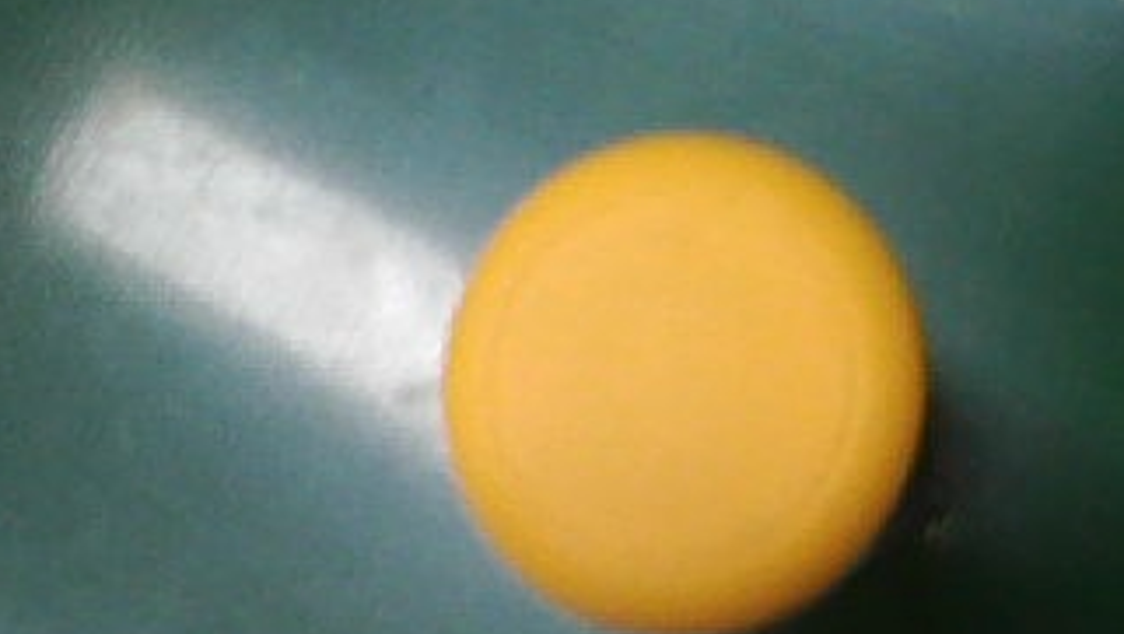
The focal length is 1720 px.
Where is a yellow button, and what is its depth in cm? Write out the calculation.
Pixel: (684, 348)
Edges: (446, 385), (922, 385)
Size in pixels = 922 - 446 = 476 px
Real size ≈ 3.7 cm
Distance = focal length * real size / size in pixels = 1720 * 3.7 / 476 = 13.4 cm
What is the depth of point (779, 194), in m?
0.13
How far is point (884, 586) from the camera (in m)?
0.20
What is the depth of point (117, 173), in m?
0.22
